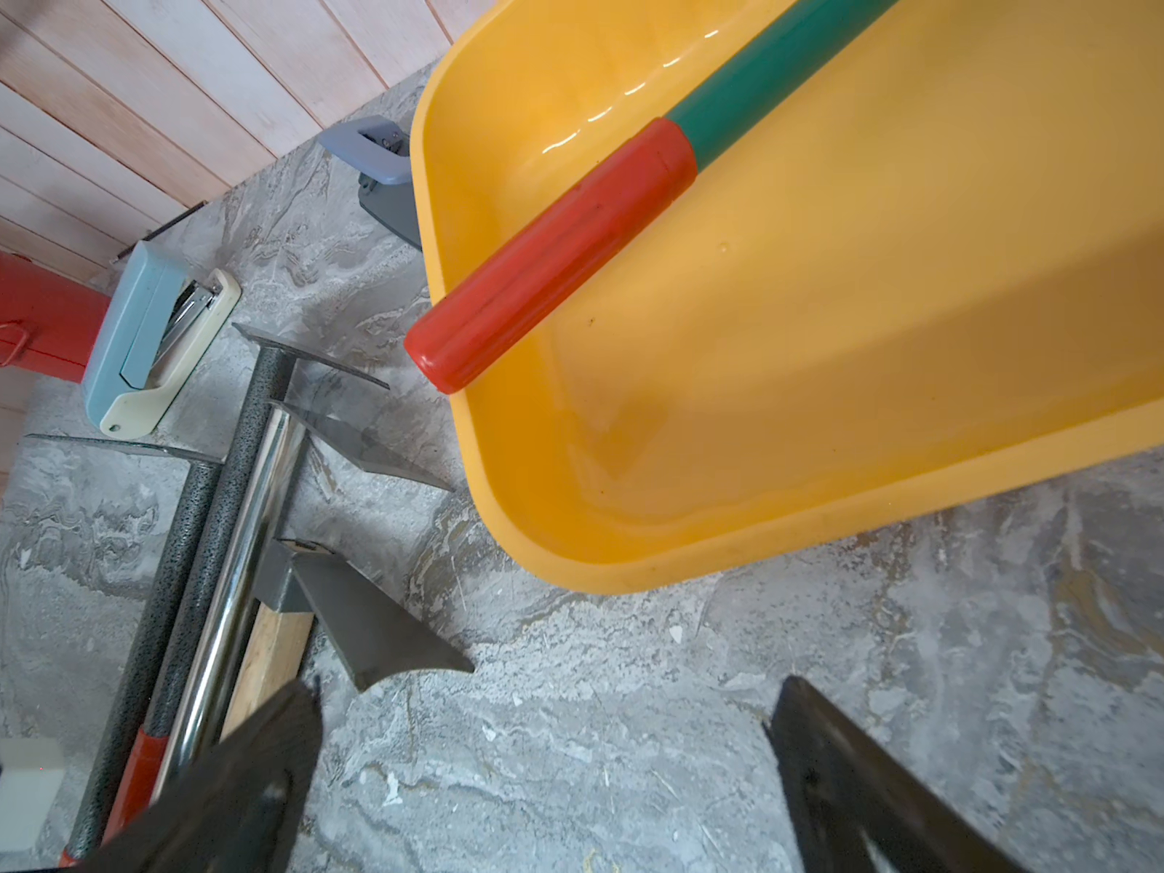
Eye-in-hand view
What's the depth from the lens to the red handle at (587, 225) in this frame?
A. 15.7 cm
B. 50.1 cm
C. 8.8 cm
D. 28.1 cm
A

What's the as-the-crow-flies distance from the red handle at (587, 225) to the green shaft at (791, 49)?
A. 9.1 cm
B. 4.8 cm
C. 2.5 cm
A

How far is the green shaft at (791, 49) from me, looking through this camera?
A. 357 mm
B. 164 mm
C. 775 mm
B

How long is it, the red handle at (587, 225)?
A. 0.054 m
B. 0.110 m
B

